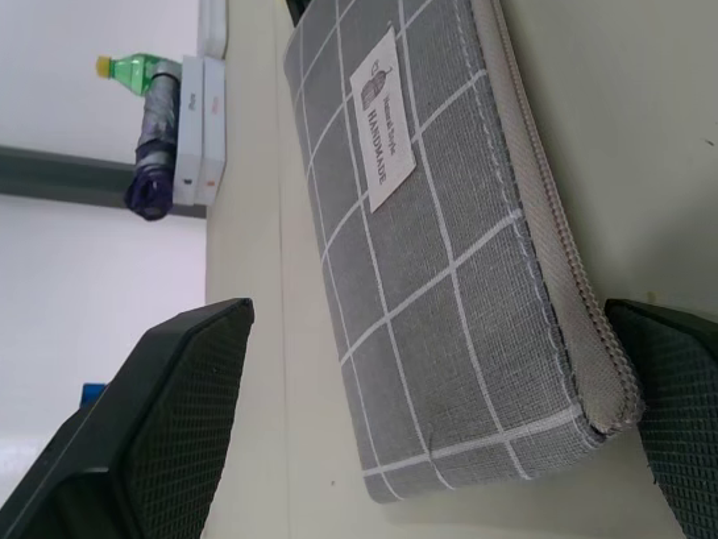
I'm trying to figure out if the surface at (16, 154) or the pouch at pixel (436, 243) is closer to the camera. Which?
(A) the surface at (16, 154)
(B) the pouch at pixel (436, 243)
(B)
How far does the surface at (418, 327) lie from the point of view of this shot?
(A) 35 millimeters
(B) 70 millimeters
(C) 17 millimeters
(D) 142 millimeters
(D)
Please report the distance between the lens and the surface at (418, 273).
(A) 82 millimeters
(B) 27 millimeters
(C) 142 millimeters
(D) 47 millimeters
(C)
